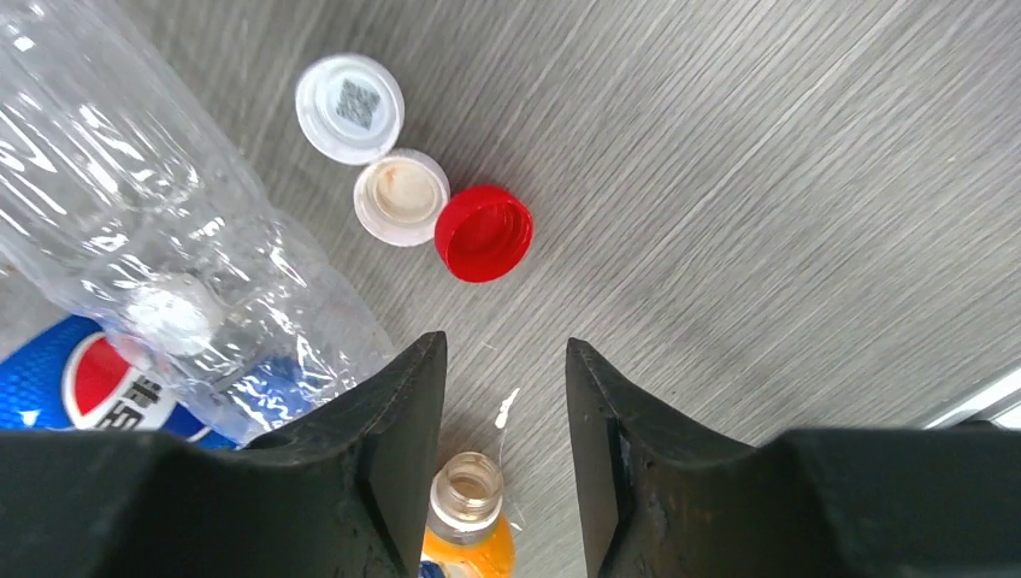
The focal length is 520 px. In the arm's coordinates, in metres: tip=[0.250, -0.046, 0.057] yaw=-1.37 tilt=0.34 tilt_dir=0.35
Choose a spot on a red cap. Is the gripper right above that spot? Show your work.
Red cap: pixel (483, 223)
Going straight down, the gripper lands at: (512, 264)
Offset right in the picture ≈ -0.009 m
Offset up in the picture ≈ 0.021 m
Picture right, in the arm's axes = (cos(yaw), sin(yaw)) = (cos(-1.37), sin(-1.37)) = (0.199, -0.980)
Picture up, in the arm's axes = (-sin(yaw), cos(yaw)) = (0.980, 0.199)
Move = offset right × picture right + offset up × picture up = -0.009 × (0.199, -0.980) + 0.021 × (0.980, 0.199) = (0.019, 0.013) m
Goal = tip + move = (0.250, -0.046) + (0.019, 0.013) = (0.269, -0.033) m
Distance to move = √(0.019² + 0.013²) = 0.023 m
Lined up (within 0.02 m)? 0.023 ≥ 0.02, so no
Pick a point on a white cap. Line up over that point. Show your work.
White cap: pixel (349, 99)
Going straight down, the gripper lands at: (512, 264)
Offset right in the picture ≈ -0.050 m
Offset up in the picture ≈ 0.059 m
Picture right, in the arm's axes = (cos(yaw), sin(yaw)) = (cos(-1.37), sin(-1.37)) = (0.199, -0.980)
Picture up, in the arm's axes = (-sin(yaw), cos(yaw)) = (0.980, 0.199)
Move = offset right × picture right + offset up × picture up = -0.050 × (0.199, -0.980) + 0.059 × (0.980, 0.199) = (0.048, 0.061) m
Goal = tip + move = (0.250, -0.046) + (0.048, 0.061) = (0.298, 0.015) m
Distance to move = √(0.048² + 0.061²) = 0.078 m
Lined up before the move (within 0.02 m)? 0.078 ≥ 0.02, so no
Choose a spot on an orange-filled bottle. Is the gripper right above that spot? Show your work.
Orange-filled bottle: pixel (470, 541)
Going straight down, the gripper lands at: (512, 264)
Offset right in the picture ≈ -0.015 m
Offset up in the picture ≈ -0.110 m
Picture right, in the arm's axes = (cos(yaw), sin(yaw)) = (cos(-1.37), sin(-1.37)) = (0.199, -0.980)
Picture up, in the arm's axes = (-sin(yaw), cos(yaw)) = (0.980, 0.199)
Move = offset right × picture right + offset up × picture up = -0.015 × (0.199, -0.980) + (-0.110) × (0.980, 0.199) = (-0.111, -0.007) m
Goal = tip + move = (0.250, -0.046) + (-0.111, -0.007) = (0.139, -0.053) m
Distance to move = √((-0.111)² + (-0.007)²) = 0.111 m
Lined up (within 0.02 m)? 0.111 ≥ 0.02, so no
